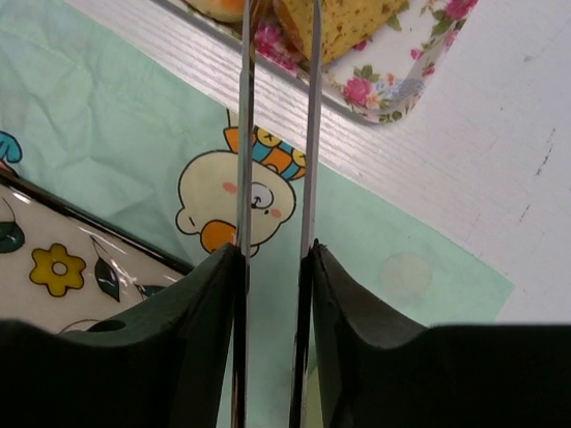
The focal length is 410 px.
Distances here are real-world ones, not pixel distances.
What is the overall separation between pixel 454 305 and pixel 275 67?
19.8cm

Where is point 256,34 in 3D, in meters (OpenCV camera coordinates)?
(-0.017, -0.107, 0.240)

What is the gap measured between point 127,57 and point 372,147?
0.521 ft

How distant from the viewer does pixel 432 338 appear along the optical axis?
3.4 cm

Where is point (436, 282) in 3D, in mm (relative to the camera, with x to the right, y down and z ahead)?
(103, 46, 274)

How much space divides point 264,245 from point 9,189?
0.151 metres

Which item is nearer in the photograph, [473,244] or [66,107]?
[66,107]

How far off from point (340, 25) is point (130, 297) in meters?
0.200

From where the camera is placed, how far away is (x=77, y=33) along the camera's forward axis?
0.775 ft

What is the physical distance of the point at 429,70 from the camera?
0.781 feet

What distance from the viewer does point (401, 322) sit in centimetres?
7.9

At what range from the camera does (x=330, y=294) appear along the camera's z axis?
3.77 inches

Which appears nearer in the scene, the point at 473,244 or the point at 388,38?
the point at 388,38

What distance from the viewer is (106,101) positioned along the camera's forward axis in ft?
0.796

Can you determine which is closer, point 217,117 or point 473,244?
point 217,117

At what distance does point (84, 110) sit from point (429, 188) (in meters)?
0.221

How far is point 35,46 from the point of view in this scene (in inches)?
9.28

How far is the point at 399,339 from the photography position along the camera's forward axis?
0.220 ft

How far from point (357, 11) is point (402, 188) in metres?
0.110

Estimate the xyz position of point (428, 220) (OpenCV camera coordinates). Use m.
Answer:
(0.095, 0.004, 0.267)

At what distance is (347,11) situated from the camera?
216 mm
